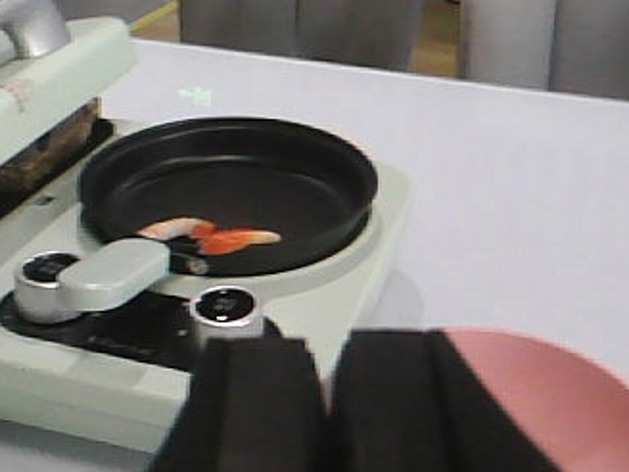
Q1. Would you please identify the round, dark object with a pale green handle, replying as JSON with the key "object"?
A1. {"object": "frying pan"}

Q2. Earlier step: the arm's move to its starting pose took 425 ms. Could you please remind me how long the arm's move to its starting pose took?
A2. The arm's move to its starting pose took 425 ms.

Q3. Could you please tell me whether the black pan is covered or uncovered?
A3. Uncovered, open at the top

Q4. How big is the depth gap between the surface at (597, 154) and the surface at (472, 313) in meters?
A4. 0.206 metres

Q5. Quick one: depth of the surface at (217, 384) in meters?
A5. 0.099 metres

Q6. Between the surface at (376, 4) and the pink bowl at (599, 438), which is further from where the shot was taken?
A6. the surface at (376, 4)

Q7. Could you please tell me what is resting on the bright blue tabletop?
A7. The tabletop is actually white or pale grey rather than bright blue, and a pale green cooking appliance is resting on it.

